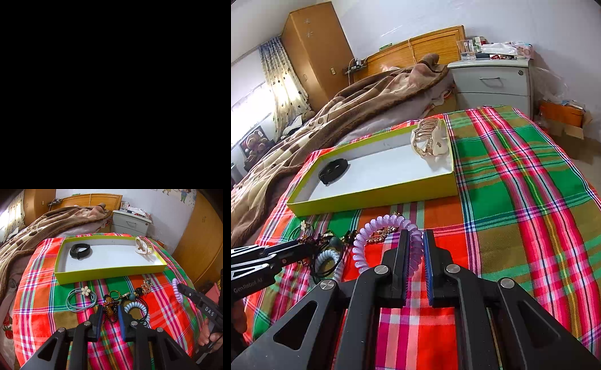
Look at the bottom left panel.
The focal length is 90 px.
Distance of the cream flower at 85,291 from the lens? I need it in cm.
It's 14.1 cm away.
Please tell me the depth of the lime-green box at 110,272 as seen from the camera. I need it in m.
Roughly 0.163 m from the viewpoint.
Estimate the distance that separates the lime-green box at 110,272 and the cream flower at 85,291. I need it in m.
About 0.058 m apart.
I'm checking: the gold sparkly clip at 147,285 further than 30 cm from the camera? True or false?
False
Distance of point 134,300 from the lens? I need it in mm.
It's about 152 mm away.
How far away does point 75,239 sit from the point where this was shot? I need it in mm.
Approximately 217 mm.
